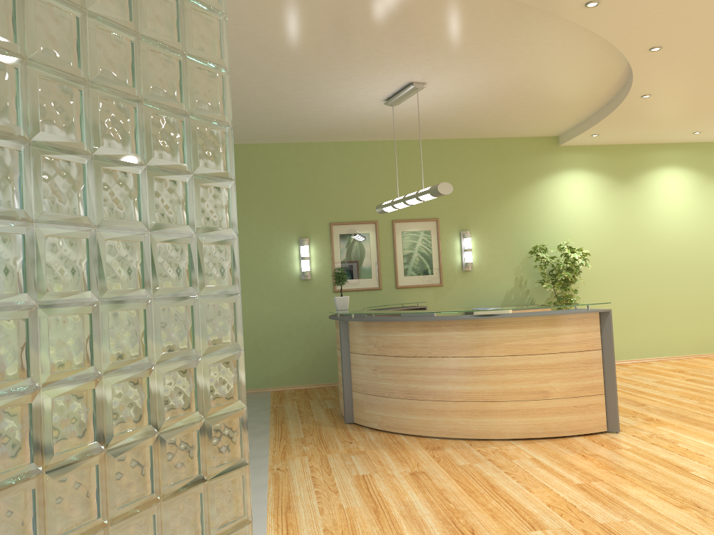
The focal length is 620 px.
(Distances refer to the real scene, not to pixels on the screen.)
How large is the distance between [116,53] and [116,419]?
41.0 inches

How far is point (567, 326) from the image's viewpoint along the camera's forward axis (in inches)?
210

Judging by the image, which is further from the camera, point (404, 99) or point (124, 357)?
point (404, 99)

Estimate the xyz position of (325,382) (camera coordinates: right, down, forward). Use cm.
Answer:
(-45, 163, 876)

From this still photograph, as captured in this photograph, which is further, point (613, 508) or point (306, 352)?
point (306, 352)

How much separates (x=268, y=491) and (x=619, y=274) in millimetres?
7026

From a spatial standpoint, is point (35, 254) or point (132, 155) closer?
point (35, 254)

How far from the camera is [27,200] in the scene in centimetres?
148

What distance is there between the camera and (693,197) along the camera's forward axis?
9.63 m

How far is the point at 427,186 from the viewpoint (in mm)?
9066

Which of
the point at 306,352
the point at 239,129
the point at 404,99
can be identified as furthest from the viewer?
the point at 306,352

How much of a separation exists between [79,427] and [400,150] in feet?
25.8

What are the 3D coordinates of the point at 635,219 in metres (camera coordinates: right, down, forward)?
(4.28, -0.74, 9.49)

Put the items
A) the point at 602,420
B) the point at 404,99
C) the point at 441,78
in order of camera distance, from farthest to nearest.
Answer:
the point at 404,99, the point at 441,78, the point at 602,420

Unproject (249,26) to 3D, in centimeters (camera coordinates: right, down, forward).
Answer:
(-85, -191, 488)

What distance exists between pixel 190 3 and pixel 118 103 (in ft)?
1.68

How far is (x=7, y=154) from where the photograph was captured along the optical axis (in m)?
1.44

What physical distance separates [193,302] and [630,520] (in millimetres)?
2856

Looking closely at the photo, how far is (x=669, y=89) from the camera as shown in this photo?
6738mm

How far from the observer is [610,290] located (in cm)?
939

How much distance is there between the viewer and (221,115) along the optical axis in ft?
7.09

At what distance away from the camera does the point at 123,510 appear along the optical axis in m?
1.70

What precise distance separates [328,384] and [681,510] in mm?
5663
